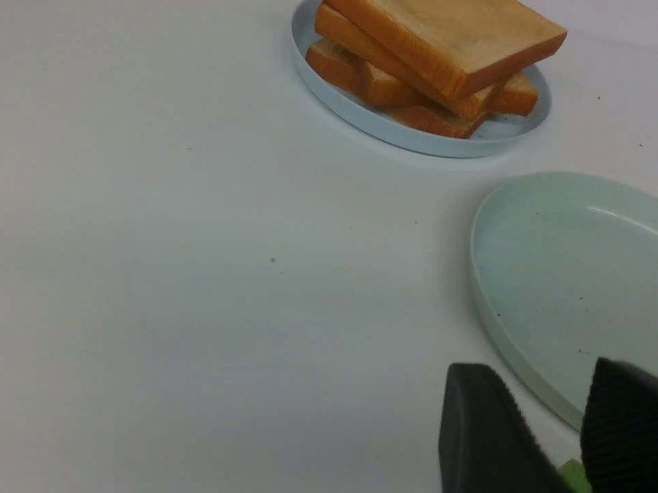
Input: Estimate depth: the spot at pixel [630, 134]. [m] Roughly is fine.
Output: approx. 0.49 meters
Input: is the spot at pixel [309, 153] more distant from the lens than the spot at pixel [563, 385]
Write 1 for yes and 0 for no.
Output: 1
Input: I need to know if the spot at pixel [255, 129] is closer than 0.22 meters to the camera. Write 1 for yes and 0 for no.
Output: 0
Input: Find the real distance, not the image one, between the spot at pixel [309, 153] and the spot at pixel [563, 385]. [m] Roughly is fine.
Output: approx. 0.19 meters
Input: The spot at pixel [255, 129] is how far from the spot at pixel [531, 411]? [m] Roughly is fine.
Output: approx. 0.22 meters
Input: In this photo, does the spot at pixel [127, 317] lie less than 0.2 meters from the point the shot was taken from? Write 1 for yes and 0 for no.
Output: 0
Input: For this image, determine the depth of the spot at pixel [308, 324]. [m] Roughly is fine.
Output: approx. 0.28 meters
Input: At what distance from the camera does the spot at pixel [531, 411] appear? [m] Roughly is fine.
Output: approx. 0.28 meters
